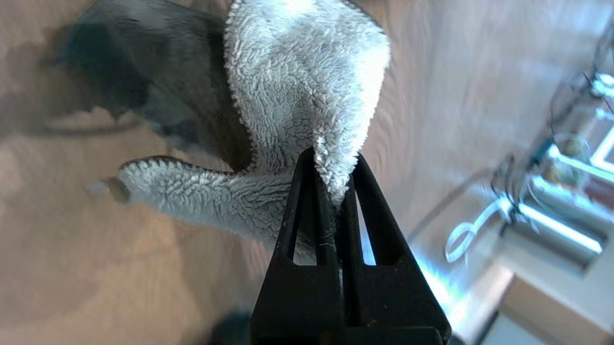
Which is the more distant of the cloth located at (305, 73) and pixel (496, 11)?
pixel (496, 11)

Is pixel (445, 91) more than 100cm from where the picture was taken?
No

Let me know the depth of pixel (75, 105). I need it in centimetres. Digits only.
24.2

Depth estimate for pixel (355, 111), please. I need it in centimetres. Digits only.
12.5

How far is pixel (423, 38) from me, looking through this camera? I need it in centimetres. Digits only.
45.8

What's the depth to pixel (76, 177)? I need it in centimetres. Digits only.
26.9

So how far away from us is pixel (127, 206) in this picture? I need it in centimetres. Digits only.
31.0

